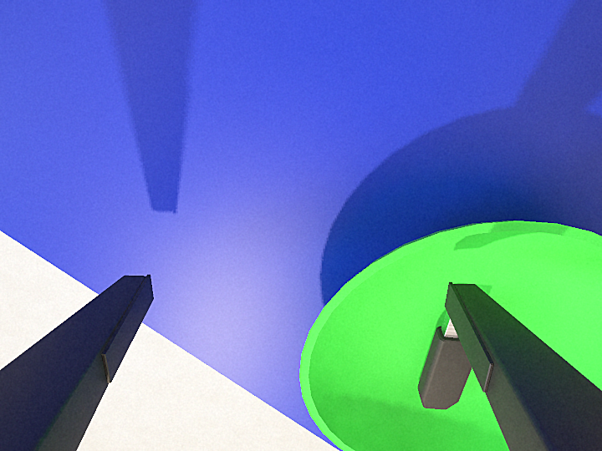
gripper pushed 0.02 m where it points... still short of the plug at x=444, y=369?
no
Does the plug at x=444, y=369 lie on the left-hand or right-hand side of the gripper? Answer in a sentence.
Relative to my fingers, the plug at x=444, y=369 is on my right.
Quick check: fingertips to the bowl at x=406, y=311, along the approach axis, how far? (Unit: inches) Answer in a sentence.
The forward offset of the bowl at x=406, y=311 from the gripper's fingertips along the tool axis is 0.6 in.
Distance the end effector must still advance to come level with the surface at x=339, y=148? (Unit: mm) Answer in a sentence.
Moving straight along its axis, the tool tip reaches the level of the surface at x=339, y=148 after 15 mm.
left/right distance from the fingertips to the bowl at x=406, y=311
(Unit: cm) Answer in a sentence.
Taken left-right from the claw, the bowl at x=406, y=311 is located 3.7 cm right.
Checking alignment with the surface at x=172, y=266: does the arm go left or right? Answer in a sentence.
With the gripper as reference, the surface at x=172, y=266 sits to the left.
